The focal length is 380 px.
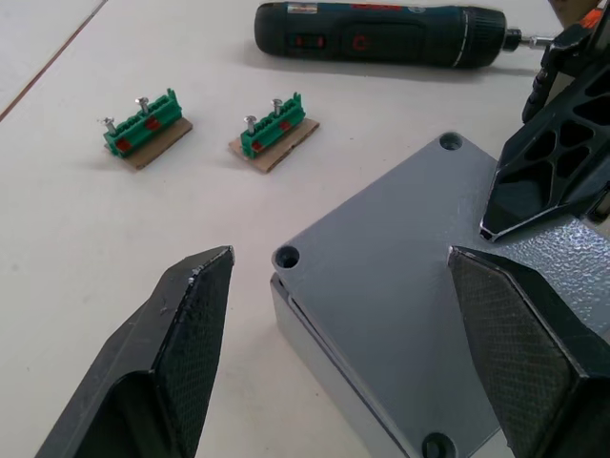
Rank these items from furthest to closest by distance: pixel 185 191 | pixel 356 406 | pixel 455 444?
pixel 185 191 → pixel 356 406 → pixel 455 444

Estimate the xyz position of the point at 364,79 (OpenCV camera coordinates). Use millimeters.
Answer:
(41, -103, 262)

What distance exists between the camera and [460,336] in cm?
9.8

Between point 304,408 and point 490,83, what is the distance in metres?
0.250

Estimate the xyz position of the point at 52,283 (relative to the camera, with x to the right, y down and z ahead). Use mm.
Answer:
(-114, 26, 167)

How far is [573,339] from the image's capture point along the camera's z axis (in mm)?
60

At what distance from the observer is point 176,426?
0.208 ft

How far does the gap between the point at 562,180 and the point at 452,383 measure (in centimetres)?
6.8

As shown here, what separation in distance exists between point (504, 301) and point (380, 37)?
0.735 feet

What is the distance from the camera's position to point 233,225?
0.624ft

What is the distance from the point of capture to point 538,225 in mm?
111

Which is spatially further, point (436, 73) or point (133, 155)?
point (436, 73)

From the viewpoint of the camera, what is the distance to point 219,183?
0.205 meters

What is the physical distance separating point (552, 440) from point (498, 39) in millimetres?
263

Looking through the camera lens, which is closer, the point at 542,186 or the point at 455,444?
the point at 455,444

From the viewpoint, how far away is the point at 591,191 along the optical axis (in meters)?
0.108

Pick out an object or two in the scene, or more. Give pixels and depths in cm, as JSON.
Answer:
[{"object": "lid", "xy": [418, 323], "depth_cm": 10.2}]

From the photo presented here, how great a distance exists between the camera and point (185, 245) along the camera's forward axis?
0.596ft
